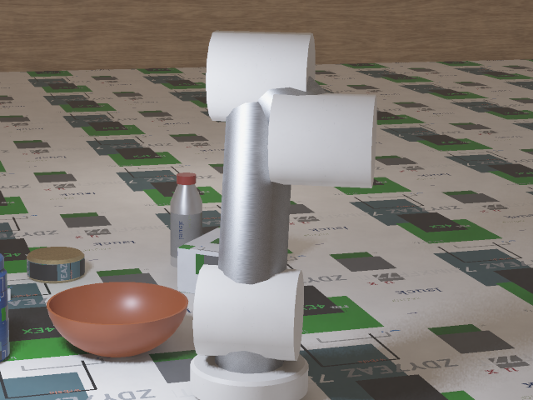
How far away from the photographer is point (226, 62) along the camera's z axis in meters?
1.366

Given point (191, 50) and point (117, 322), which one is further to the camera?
point (191, 50)

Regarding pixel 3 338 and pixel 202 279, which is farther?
pixel 3 338

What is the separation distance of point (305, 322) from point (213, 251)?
7.10 inches

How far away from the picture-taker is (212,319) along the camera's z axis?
135.3 cm

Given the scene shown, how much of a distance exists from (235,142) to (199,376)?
26.2 centimetres

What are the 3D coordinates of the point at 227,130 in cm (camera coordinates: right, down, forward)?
(-4.3, -7.8, 139.2)

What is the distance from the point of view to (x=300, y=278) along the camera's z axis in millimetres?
1387

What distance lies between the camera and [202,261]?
1.755 metres

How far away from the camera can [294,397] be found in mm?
1374

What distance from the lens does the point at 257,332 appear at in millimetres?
1348

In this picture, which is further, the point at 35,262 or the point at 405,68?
the point at 405,68

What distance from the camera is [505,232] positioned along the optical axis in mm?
2139

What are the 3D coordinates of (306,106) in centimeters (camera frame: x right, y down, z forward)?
(4.2, -10.1, 133.7)

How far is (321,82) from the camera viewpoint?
400.9cm

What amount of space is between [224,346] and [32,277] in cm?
54.4

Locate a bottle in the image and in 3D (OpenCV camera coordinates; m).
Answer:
(185, 214), at (-0.123, 0.022, 1.880)

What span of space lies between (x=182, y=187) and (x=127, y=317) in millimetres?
326
